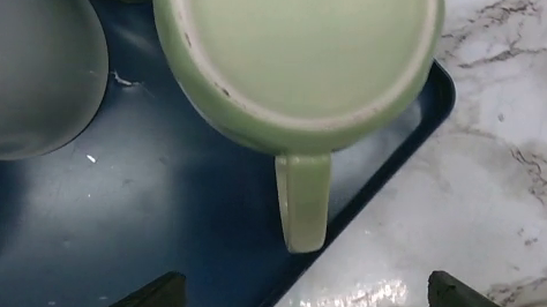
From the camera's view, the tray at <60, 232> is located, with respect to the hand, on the left.
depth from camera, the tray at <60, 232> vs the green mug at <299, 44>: farther
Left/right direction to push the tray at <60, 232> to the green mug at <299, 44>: right.
